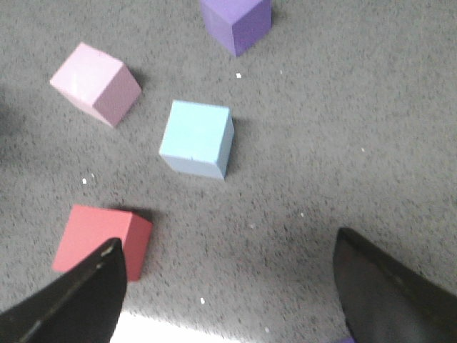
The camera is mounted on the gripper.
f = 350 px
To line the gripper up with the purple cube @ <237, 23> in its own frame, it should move 0.7cm right and 7.9cm up.
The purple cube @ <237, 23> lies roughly 32.9cm from the fingertips.
